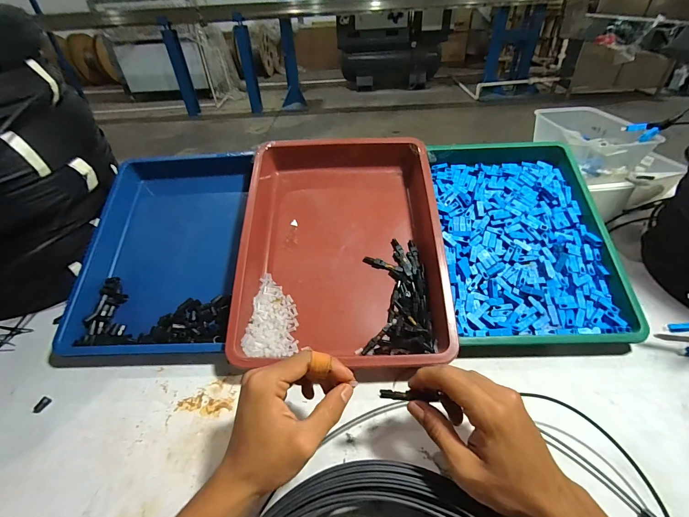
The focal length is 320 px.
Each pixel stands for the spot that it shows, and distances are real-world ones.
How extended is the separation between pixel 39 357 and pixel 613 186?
88.1 centimetres

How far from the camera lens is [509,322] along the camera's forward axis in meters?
0.41

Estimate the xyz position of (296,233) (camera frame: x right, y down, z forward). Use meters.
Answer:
(-0.074, -0.039, 0.495)

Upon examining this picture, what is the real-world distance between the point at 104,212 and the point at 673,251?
2.695 feet

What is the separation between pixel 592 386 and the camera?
362 millimetres

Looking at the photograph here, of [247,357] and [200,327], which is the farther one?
[200,327]

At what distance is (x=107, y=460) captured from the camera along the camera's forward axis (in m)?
0.32

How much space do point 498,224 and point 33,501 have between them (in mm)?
606

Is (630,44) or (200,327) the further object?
(630,44)

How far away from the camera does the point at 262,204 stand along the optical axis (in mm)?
508

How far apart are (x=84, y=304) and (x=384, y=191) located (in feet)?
1.50

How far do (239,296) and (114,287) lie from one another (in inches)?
7.90

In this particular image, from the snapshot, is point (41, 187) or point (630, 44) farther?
point (630, 44)

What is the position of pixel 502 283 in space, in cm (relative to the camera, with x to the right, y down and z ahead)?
(21.5, 3.5, 43.8)

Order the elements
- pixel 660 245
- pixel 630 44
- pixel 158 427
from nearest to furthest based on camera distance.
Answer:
pixel 158 427, pixel 660 245, pixel 630 44

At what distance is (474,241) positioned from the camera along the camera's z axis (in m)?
0.46

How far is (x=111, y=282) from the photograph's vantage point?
457 mm

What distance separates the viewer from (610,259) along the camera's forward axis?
1.370 feet

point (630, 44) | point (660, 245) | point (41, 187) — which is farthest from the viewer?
point (630, 44)

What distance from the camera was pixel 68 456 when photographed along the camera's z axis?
326 mm

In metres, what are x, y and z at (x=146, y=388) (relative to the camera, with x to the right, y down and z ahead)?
(-0.236, 0.155, 0.383)

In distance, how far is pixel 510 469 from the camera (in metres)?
0.23

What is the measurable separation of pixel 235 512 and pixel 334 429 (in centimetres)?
12.6
